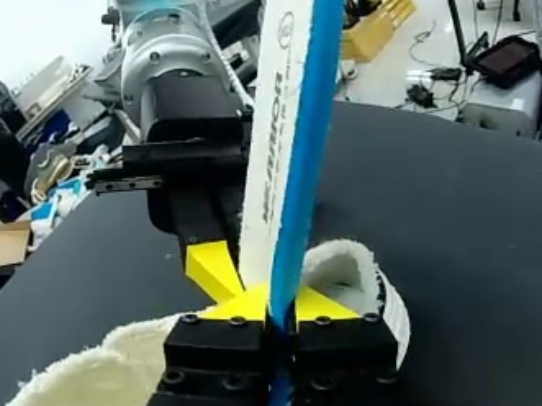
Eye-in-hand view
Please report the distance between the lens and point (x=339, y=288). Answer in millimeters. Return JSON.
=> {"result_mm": 198}
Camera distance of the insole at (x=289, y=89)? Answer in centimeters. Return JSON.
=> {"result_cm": 8.3}
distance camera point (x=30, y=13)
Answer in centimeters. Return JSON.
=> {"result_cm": 310.5}
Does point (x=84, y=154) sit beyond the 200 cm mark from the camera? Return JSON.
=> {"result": false}
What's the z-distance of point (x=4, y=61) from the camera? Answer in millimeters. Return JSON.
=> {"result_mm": 3139}
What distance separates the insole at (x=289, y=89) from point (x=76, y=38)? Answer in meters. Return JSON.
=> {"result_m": 4.752}
